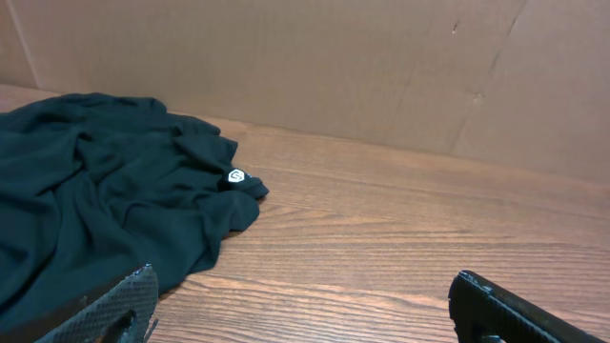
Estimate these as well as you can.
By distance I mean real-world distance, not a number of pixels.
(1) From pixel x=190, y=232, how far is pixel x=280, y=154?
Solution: 25.4 cm
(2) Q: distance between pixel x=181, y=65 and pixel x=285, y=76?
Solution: 18.3 cm
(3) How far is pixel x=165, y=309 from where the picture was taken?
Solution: 25.4 cm
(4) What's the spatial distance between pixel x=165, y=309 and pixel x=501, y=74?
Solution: 64.3 cm
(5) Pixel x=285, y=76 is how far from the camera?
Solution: 55.7 cm
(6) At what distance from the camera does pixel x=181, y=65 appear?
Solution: 54.0 cm
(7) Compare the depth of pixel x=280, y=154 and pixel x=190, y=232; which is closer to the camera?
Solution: pixel x=190, y=232
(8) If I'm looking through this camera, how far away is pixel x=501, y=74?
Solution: 56.7 cm
